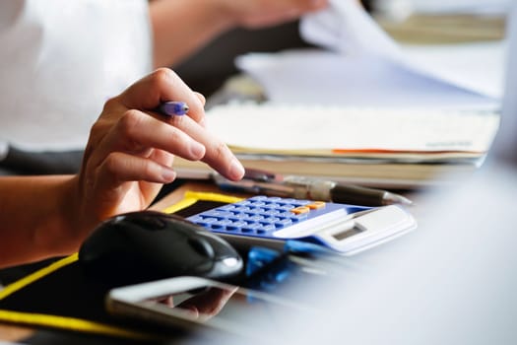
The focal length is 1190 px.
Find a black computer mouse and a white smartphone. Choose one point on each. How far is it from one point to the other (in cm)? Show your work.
Black computer mouse: pixel (156, 250), depth ≈ 65.2 cm
White smartphone: pixel (201, 305), depth ≈ 63.2 cm
Offset across the image ≈ 3.8 cm
Depth offset = 65.2 - 63.2 = 2.0 cm
Distance = √(offset across the image² + depth offset²) = √(3.8² + 2.0²) = 4.3 cm
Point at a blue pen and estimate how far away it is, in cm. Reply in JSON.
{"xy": [172, 108], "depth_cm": 76.2}
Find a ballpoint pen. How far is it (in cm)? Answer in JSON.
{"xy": [309, 189], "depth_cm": 82.4}
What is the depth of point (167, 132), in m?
0.740
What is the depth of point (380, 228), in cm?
71.2
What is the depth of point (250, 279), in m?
0.665
